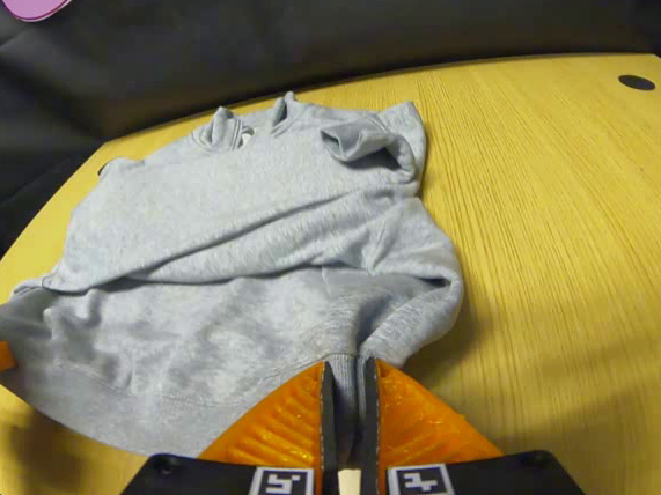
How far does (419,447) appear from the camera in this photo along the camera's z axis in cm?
8.5

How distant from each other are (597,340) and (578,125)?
0.261 meters

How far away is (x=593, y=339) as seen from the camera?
0.170m

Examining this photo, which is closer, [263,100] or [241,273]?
[241,273]

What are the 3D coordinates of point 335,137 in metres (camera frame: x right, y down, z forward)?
(0.004, -0.109, 0.313)

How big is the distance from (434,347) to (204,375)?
146 mm

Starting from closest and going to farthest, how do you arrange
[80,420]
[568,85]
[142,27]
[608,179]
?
[80,420]
[608,179]
[568,85]
[142,27]

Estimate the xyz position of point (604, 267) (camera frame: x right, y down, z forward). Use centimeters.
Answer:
(17.8, 2.0, 19.6)

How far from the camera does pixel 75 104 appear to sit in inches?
21.11

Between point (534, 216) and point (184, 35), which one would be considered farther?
point (184, 35)

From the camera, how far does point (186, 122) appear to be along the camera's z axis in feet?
1.879

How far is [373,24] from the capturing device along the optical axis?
0.440m

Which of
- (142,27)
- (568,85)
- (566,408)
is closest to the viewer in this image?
(566,408)

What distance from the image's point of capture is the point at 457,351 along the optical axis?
196 mm

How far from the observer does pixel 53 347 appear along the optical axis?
0.245m

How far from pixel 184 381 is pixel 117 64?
58.0 cm

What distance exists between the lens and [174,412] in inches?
7.95

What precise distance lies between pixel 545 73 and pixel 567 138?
0.190 meters

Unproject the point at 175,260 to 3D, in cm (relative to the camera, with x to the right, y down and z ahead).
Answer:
(-12.5, 1.4, 28.2)

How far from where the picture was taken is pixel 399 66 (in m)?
0.489

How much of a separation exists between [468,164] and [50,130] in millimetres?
769

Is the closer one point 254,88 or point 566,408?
point 566,408

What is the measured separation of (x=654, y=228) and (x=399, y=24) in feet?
1.461
